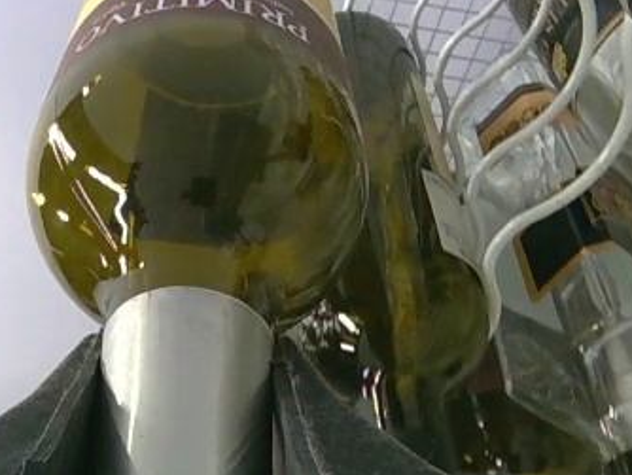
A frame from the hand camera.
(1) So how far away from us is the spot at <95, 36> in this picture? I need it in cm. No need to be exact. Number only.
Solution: 14
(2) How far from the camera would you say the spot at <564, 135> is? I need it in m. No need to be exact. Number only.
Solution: 0.35
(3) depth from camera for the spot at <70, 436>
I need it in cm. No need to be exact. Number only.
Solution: 10
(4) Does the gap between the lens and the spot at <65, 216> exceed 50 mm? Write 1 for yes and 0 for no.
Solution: 1
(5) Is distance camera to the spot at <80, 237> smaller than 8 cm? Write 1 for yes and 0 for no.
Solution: 0
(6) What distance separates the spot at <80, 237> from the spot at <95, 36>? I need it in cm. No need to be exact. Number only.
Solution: 4
